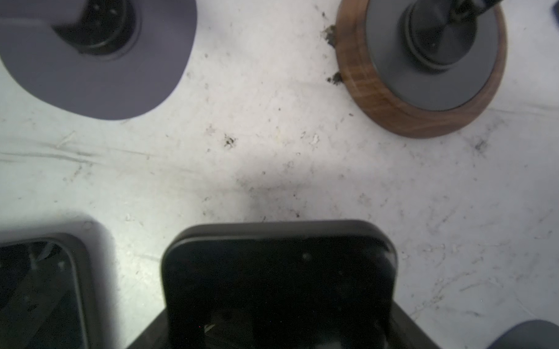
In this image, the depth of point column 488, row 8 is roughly 94 millimeters.
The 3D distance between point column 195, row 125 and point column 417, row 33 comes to 112 millimeters.
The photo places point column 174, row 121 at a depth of 97 millimeters.
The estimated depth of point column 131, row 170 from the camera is 95 millimeters.
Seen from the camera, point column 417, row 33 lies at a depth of 97 millimeters.
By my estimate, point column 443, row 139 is 113 millimeters from the camera.
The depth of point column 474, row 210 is 116 millimeters.
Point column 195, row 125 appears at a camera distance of 98 millimeters.
